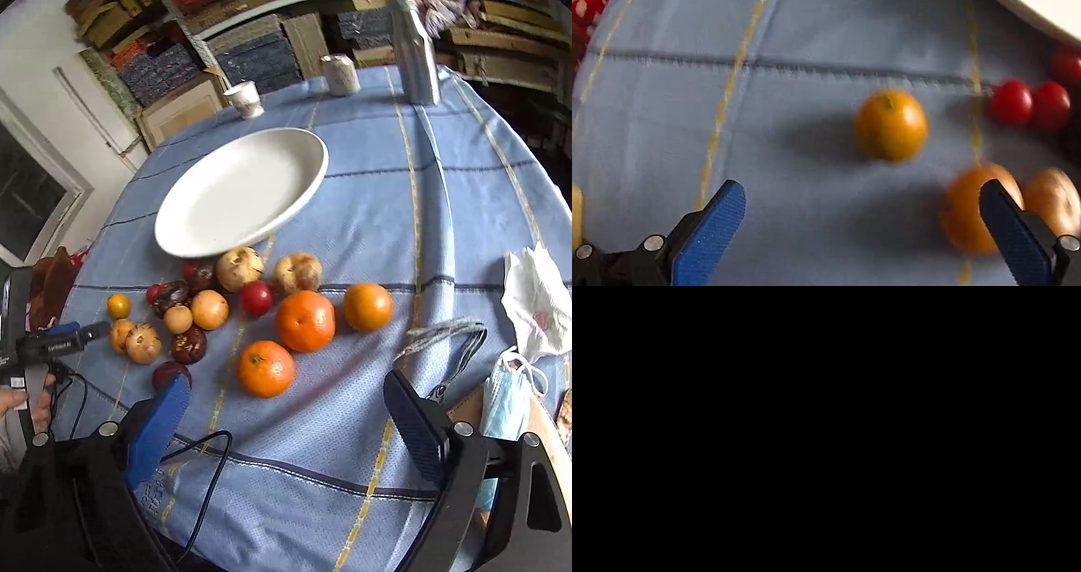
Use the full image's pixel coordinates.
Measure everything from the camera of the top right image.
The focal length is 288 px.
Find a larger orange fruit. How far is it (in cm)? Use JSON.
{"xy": [968, 216], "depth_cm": 11.4}
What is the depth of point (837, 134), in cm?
16.3
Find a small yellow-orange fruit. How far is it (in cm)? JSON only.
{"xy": [891, 124], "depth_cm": 13.1}
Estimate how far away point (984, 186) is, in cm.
10.3
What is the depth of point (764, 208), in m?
0.147
